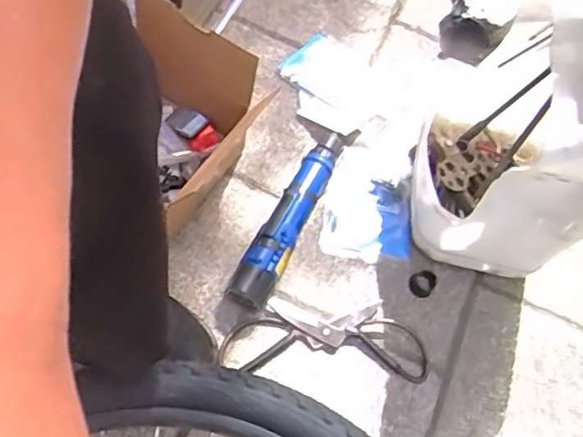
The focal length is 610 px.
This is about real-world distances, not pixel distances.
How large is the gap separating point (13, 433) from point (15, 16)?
0.118 m

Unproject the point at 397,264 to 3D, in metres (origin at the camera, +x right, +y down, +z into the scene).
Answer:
(0.133, 0.058, 0.758)

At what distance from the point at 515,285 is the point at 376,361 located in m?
0.204

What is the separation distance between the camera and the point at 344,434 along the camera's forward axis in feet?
1.887

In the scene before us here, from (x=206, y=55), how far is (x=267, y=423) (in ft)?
1.328

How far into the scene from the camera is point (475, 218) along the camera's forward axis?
672 millimetres

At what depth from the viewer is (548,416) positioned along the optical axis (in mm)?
711

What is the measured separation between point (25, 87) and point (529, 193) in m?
0.552

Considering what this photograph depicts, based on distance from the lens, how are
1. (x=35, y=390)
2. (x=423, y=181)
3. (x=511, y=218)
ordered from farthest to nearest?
(x=423, y=181) > (x=511, y=218) > (x=35, y=390)

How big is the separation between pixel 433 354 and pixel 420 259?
11.7 centimetres

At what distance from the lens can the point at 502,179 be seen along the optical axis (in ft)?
2.011

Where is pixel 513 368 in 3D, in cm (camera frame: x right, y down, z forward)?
(26.8, 18.1, 73.1)

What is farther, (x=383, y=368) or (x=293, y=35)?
(x=293, y=35)

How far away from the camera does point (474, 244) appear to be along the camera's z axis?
0.699m

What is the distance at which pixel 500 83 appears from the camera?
764 millimetres

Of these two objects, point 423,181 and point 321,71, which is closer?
point 423,181

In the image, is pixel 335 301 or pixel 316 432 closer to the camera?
pixel 316 432

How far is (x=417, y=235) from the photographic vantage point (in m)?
0.737

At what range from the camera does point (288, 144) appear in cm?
82.6

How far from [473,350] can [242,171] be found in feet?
1.212

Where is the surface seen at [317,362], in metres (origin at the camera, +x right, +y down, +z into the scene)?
(0.031, 0.168, 0.706)

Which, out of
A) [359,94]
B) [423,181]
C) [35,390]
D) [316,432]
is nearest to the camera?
[35,390]

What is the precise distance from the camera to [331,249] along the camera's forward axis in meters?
0.769
